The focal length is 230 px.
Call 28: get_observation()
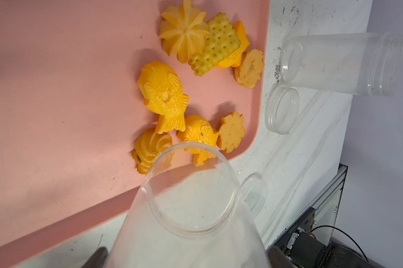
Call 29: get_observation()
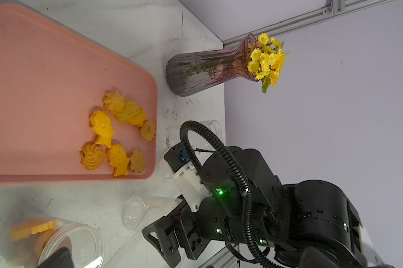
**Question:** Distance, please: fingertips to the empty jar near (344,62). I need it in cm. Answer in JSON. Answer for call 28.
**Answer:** {"answer_cm": 27}

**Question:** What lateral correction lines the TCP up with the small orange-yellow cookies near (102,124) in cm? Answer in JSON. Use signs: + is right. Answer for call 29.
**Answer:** {"right_cm": -15}

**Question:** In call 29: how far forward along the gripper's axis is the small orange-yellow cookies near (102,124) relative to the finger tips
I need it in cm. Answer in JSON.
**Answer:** {"answer_cm": 29}

